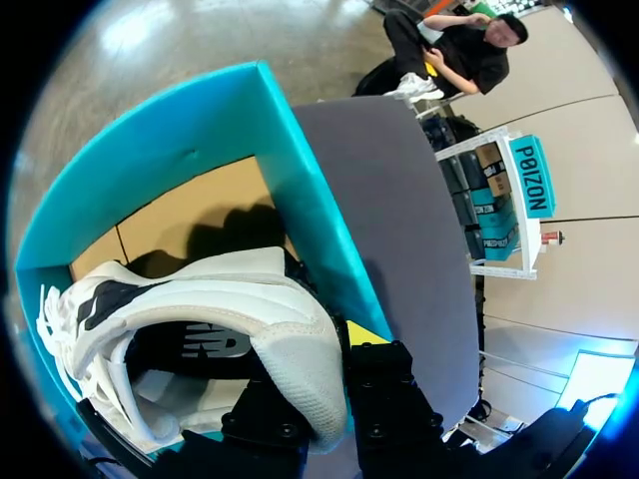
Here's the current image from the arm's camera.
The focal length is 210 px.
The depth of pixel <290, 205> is 7.2 in.
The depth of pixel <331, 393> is 2.4 in.
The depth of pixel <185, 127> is 4.6 in.
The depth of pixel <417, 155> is 13.2 in.
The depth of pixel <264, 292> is 3.1 in.
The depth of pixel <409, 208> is 12.7 in.
